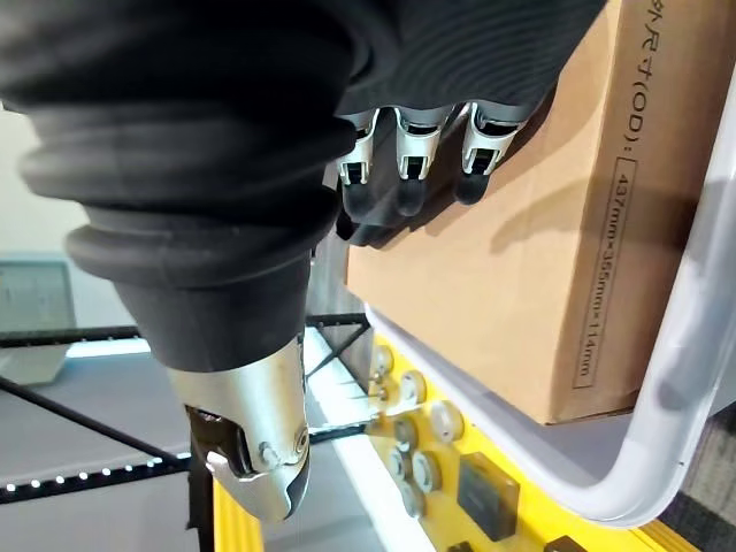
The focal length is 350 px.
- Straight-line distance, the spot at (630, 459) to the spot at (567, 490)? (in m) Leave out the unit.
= 0.056
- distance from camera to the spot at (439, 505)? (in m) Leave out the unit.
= 0.844
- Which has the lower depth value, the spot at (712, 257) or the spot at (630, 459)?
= spot at (712, 257)
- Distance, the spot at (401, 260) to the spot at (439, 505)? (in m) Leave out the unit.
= 0.761
